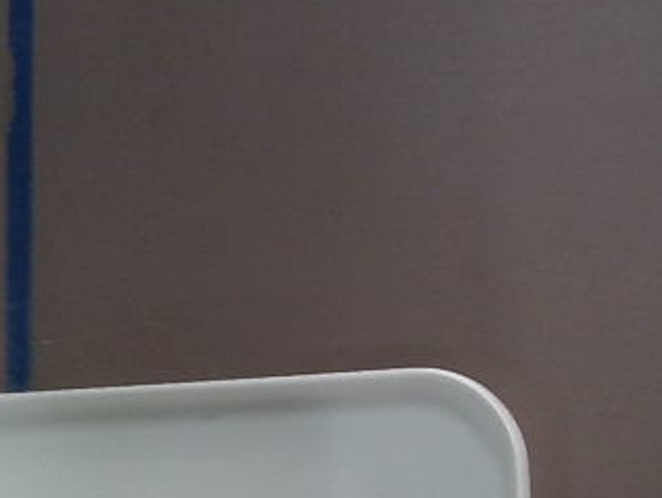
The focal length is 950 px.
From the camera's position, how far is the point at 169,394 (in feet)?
1.105

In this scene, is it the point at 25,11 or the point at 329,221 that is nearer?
the point at 329,221

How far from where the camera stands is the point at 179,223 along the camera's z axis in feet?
1.160

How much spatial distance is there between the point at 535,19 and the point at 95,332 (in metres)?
0.198

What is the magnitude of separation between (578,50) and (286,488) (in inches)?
7.46

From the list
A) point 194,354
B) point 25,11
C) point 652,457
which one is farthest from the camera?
point 25,11

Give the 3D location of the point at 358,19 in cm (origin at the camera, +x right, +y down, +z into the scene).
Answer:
(1.0, -8.5, 36.3)

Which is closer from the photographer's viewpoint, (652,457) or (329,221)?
(652,457)

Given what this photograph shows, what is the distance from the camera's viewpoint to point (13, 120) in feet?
1.206

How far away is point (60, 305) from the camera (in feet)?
1.151

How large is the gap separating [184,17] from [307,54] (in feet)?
0.166

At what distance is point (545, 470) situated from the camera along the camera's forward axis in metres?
0.323

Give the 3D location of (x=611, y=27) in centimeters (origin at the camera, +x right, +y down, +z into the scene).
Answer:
(10.2, -8.0, 35.3)

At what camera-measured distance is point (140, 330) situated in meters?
0.346

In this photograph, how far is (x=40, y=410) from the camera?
1.112 ft

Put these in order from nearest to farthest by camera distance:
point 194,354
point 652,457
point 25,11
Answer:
point 652,457, point 194,354, point 25,11

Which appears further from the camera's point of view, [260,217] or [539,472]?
[260,217]

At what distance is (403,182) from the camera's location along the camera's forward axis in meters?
0.349

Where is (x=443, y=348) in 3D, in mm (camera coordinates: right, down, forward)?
(40, 35, 335)

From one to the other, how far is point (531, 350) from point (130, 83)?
18.0cm

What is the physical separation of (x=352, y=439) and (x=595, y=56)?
0.536ft

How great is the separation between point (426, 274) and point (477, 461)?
6.8 centimetres

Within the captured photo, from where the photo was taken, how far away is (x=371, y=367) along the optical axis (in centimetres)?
33.6
